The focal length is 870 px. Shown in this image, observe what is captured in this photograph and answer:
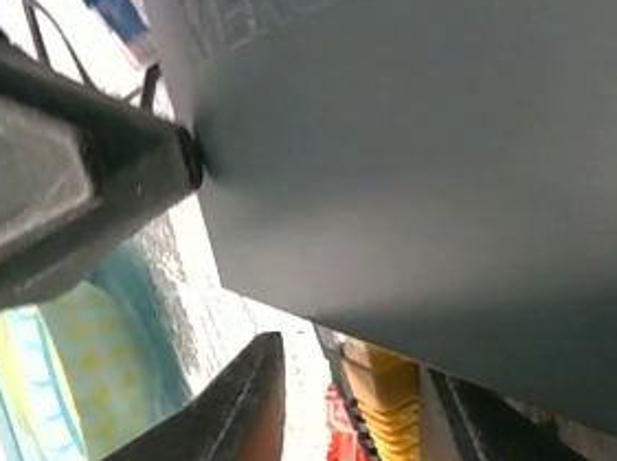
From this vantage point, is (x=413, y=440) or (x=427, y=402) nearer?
(x=427, y=402)

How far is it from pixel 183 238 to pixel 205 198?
0.145m

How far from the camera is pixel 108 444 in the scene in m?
0.405

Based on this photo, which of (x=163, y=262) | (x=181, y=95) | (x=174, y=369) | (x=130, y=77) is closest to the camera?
(x=181, y=95)

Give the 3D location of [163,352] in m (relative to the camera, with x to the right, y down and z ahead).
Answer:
(-0.071, 0.060, 0.430)

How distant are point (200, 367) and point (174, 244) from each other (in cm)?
6.0

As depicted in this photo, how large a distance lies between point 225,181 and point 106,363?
26.3 cm

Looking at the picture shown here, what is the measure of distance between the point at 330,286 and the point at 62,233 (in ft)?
0.245

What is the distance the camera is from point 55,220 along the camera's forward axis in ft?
0.488

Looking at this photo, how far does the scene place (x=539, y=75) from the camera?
0.072 meters

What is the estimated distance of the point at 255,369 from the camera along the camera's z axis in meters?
0.124

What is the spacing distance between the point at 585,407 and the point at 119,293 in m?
0.369

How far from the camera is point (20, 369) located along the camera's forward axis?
0.424 meters

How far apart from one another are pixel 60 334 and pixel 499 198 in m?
0.344

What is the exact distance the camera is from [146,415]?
421mm

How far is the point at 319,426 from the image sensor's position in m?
0.237

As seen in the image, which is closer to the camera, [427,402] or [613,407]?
[613,407]

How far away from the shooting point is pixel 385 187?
10.7 centimetres

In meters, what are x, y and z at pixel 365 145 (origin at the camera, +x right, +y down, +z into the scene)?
(0.007, -0.011, 0.109)

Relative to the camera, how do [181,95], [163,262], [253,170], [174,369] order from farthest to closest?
[174,369] → [163,262] → [181,95] → [253,170]

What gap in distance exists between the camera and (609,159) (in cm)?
6.7

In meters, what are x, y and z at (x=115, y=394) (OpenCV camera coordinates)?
(-0.090, 0.076, 0.407)

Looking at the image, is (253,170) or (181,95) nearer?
(253,170)
